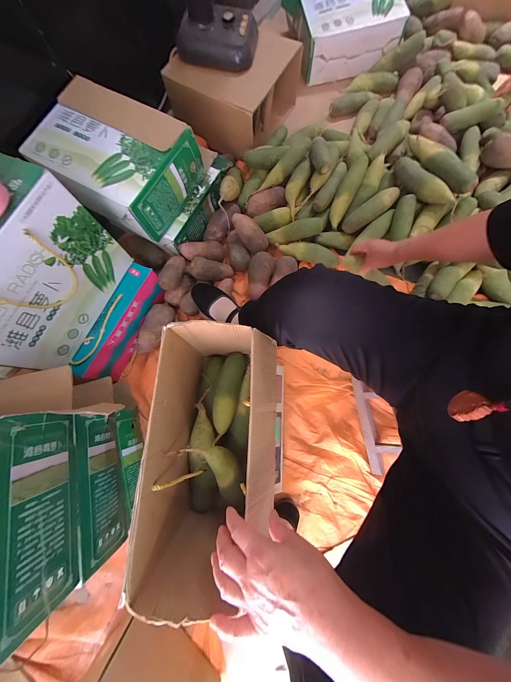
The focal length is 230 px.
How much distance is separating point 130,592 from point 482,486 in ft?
1.502

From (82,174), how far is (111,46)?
60.2 centimetres

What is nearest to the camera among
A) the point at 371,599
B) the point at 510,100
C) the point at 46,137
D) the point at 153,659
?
the point at 371,599

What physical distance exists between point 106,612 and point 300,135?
155.7 centimetres

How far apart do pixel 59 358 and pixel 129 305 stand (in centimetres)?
20.2

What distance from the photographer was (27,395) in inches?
17.22

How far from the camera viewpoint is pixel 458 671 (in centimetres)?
16.9

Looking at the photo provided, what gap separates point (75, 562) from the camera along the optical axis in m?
0.361

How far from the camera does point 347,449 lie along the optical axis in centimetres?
63.3

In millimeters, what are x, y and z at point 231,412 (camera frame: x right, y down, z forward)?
(-52, 157, 502)

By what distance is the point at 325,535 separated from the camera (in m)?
0.606

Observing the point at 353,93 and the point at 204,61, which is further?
the point at 353,93

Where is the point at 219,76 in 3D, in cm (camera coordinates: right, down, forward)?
(-12.1, -88.1, 76.4)

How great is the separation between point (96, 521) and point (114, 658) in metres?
0.268

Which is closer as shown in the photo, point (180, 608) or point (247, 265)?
point (180, 608)

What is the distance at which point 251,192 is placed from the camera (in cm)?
80.4

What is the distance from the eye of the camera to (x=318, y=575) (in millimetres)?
208

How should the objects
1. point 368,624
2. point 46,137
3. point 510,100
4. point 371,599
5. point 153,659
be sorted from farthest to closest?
1. point 510,100
2. point 46,137
3. point 153,659
4. point 371,599
5. point 368,624

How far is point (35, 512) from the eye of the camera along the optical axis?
31.8 cm

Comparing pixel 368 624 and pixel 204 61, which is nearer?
pixel 368 624

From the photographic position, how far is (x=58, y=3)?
0.635m

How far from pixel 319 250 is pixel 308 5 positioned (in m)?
1.065

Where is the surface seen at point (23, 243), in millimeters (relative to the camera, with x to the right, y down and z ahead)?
(-410, -172, 405)
